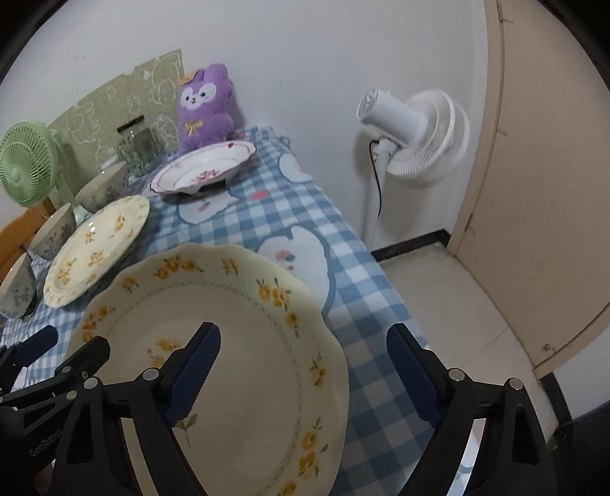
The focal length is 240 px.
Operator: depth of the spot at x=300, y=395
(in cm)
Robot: 11.1 centimeters.
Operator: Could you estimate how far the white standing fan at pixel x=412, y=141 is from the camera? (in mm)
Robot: Around 474 millimeters.
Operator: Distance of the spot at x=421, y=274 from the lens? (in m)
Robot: 1.073 meters from the camera.
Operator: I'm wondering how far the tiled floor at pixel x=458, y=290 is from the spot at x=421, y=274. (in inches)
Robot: Roughly 8.5 inches.
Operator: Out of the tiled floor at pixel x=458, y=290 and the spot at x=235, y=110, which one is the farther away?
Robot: The tiled floor at pixel x=458, y=290, by depth.
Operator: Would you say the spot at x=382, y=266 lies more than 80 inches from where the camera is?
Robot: Nope
